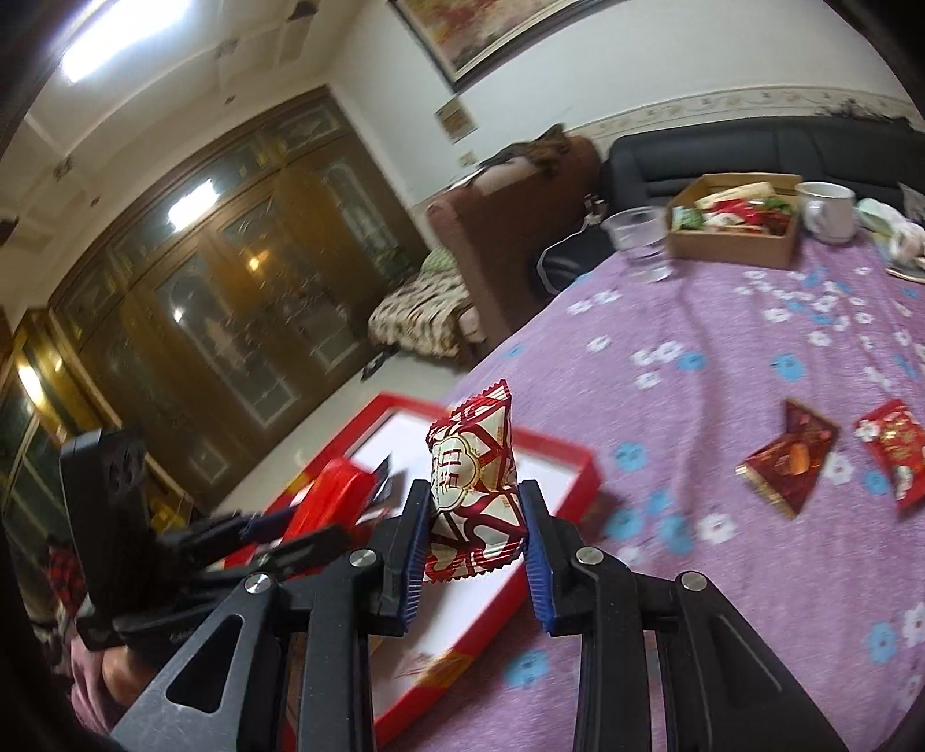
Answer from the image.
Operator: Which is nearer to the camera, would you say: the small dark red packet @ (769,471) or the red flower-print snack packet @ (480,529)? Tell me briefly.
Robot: Going with the red flower-print snack packet.
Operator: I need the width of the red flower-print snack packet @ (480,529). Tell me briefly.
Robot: roughly 0.029 m
